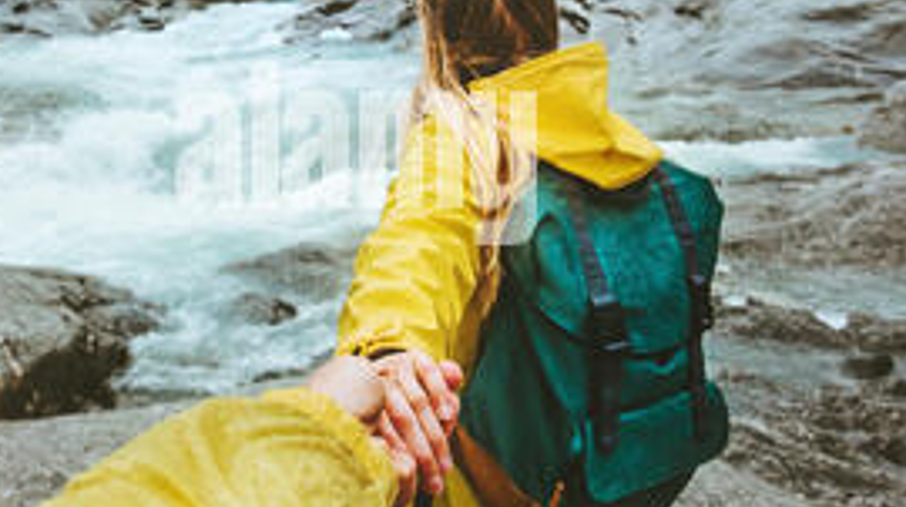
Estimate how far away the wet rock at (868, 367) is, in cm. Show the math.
Endpoints: (842, 369), (895, 364)
Real span ≈ 21.0 cm
Apparent span = √((895 − 842)² + (369 − 364)²) = 53 px
Focal length ≈ 680 px
Distance from the camera = focal length × real span ÷ apparent span = 680 × 21.0 ÷ 53 = 269.4 cm
